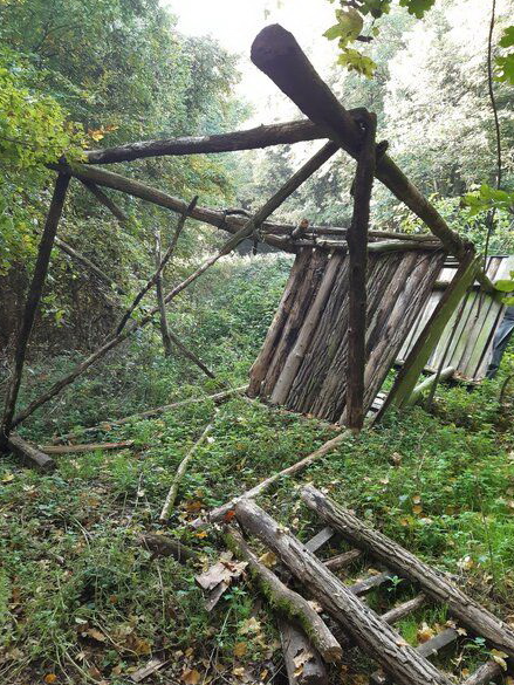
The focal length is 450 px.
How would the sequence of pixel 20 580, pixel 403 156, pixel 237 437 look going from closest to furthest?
pixel 20 580 → pixel 237 437 → pixel 403 156

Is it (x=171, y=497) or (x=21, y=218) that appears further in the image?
(x=21, y=218)

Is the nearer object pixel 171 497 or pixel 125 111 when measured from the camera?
pixel 171 497

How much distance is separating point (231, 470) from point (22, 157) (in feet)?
12.1

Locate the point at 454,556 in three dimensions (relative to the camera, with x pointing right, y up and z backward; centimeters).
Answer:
(143, -155, -327)

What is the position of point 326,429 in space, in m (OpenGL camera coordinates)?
(0.79, -0.98, -5.14)

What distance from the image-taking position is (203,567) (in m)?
3.34

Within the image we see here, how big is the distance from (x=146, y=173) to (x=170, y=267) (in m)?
2.37

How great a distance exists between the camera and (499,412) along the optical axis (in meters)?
5.82

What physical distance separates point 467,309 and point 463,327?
31cm

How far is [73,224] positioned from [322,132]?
6.55m

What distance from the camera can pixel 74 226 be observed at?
8.28 meters

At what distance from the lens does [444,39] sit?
15.3m

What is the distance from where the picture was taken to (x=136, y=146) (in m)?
4.46

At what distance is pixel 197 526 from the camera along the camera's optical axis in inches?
150

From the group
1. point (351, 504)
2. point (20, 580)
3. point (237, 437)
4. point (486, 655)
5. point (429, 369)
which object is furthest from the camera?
point (429, 369)

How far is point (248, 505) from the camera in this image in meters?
3.73

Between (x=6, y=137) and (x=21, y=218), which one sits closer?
(x=6, y=137)

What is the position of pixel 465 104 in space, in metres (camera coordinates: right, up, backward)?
(6.50, 7.41, -14.07)

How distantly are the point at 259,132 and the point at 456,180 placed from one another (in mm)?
14288

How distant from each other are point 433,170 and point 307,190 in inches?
298

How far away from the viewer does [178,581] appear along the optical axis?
326 centimetres

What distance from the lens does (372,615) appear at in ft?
8.66
